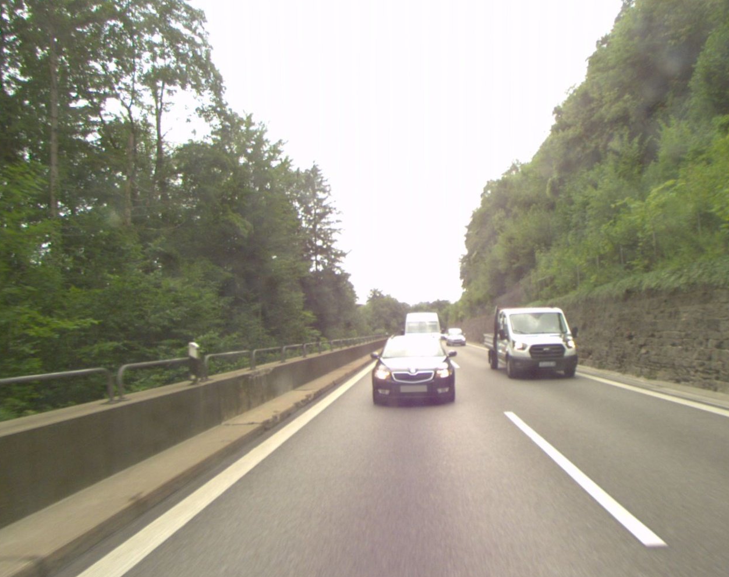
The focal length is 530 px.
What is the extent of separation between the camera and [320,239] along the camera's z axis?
58.1 metres

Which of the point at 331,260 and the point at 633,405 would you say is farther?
the point at 331,260

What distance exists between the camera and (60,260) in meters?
17.9

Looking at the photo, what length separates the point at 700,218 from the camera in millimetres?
13020

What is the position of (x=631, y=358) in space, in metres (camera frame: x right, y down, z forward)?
(7.87, 2.04, 14.74)

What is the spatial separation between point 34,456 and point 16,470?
189 millimetres

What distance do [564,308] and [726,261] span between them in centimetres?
1272

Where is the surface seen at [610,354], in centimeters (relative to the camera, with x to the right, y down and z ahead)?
(806, 216, 1643)

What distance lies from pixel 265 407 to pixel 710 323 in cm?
983

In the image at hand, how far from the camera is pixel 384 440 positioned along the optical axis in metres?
8.03

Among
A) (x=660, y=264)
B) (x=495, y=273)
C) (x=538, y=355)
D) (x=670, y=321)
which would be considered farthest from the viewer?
(x=495, y=273)

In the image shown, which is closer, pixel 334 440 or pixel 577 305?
pixel 334 440

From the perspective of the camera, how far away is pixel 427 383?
11927mm

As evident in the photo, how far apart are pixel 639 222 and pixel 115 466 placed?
1593cm

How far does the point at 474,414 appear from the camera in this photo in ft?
32.5

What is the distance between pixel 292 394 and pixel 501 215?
66135 millimetres

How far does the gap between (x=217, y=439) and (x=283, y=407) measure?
10.7ft

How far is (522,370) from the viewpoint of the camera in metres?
16.7

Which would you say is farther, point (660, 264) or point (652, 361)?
point (660, 264)

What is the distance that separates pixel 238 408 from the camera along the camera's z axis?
30.8ft

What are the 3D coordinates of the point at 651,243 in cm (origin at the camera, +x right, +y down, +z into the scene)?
(858, -130, 1514)

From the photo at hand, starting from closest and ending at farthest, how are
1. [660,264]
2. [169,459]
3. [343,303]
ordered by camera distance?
[169,459] < [660,264] < [343,303]

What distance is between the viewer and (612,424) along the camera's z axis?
27.0 ft
